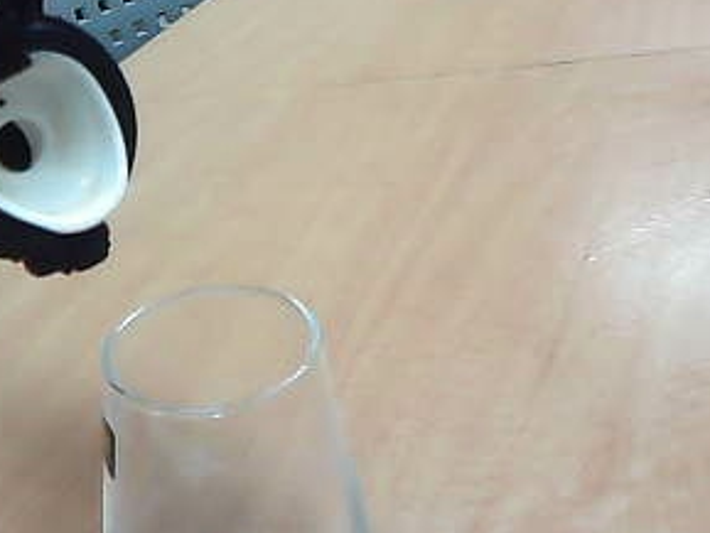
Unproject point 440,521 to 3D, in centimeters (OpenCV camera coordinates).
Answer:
(4.2, 12.3, 55.2)

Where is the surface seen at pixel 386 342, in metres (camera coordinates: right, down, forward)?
(0.019, 0.046, 0.680)

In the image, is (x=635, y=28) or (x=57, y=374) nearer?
(x=57, y=374)

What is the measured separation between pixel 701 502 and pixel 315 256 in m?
0.313

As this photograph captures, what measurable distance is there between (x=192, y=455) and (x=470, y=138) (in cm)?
65.4

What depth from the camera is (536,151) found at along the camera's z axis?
0.885m

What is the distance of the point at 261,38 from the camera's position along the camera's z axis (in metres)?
1.137

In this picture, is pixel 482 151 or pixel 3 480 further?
pixel 482 151

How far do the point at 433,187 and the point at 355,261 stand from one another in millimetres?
117

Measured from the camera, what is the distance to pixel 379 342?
2.230ft

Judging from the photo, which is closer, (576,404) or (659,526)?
(659,526)

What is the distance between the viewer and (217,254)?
30.61 inches

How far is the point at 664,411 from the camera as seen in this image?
613mm

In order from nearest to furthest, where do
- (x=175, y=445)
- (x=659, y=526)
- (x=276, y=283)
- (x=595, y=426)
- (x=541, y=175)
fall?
(x=175, y=445) → (x=659, y=526) → (x=595, y=426) → (x=276, y=283) → (x=541, y=175)

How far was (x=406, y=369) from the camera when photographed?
0.655 m

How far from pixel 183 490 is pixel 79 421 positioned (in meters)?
0.353

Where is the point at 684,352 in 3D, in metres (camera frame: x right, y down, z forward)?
(0.190, 0.049, 0.655)

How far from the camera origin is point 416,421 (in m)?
0.616

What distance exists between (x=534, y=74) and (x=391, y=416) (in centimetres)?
49.4

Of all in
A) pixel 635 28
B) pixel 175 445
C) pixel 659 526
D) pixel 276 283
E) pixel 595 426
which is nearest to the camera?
pixel 175 445

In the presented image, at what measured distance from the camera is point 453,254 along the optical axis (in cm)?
76.2

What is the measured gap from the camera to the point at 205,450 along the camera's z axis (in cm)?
28.7

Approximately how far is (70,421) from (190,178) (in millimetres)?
297
